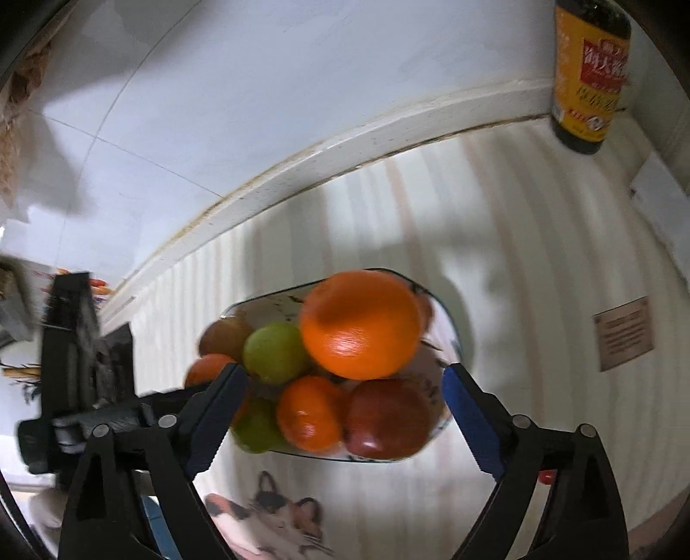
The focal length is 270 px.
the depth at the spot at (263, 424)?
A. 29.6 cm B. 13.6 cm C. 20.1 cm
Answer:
C.
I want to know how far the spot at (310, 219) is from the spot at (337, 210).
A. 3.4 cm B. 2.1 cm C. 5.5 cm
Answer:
A.
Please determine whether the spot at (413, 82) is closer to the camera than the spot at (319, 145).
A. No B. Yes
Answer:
B.
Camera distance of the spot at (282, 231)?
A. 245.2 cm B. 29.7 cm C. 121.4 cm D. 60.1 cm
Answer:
B.
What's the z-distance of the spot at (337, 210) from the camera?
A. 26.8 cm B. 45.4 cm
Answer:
A.
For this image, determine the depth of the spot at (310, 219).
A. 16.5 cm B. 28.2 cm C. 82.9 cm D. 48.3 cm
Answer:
B.
